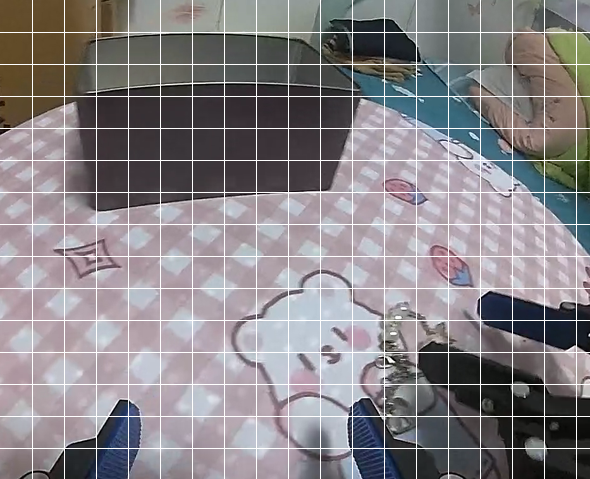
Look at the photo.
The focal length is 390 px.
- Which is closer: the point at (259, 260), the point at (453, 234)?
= point at (259, 260)
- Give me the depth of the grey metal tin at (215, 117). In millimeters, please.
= 178
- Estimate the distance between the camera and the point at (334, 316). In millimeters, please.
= 175
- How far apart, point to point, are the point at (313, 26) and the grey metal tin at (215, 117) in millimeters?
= 1537
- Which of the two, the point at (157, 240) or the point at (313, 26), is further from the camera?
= point at (313, 26)
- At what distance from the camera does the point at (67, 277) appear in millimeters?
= 154
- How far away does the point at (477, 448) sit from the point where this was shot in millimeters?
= 142
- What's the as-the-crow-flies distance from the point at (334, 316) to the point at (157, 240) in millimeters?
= 92
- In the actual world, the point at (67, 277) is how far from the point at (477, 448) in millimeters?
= 200
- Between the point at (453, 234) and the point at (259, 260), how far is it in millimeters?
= 136
